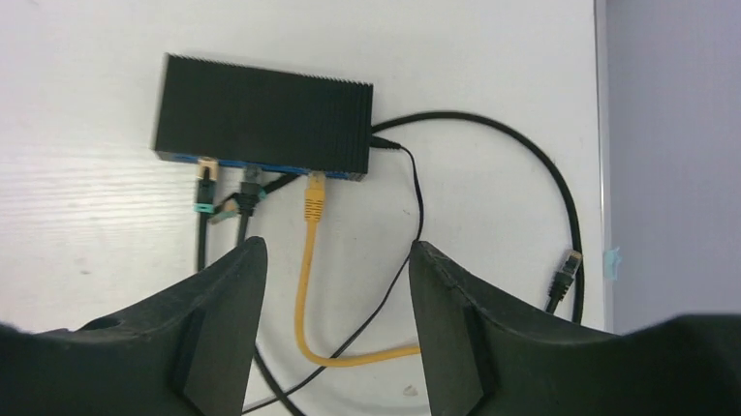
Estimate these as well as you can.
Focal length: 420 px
hmm, the black box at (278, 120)... left of my hand or right? -> left
From the camera, how far is the black box? -> 11.3 inches
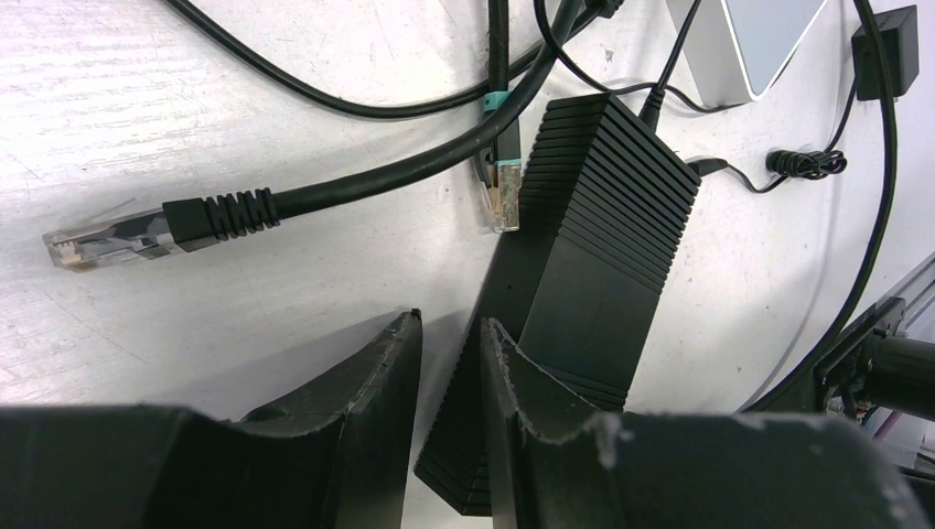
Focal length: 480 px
hmm, the ribbed black box at (579, 267)... left of my hand or right? -> right
From the camera, how far is the ribbed black box at (579, 267)? -> 6.2 inches
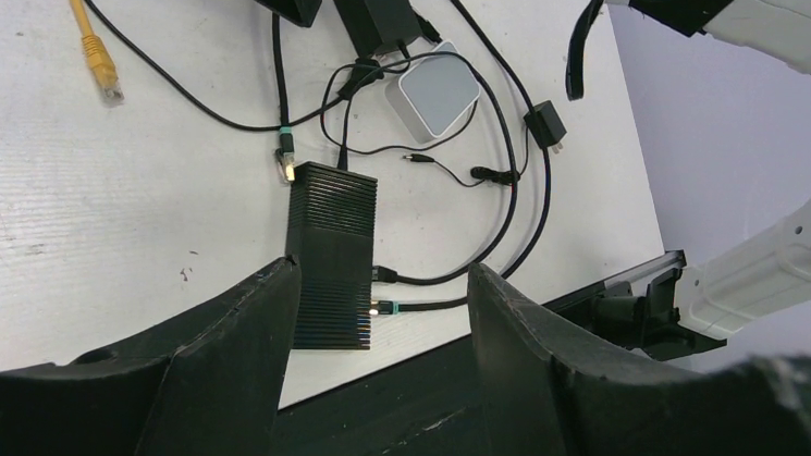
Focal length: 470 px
hmm, the yellow plug at (100, 63)... left of my hand or right? -> left
From the camera, how far is the yellow plug at (100, 63)? -> 11.6 inches
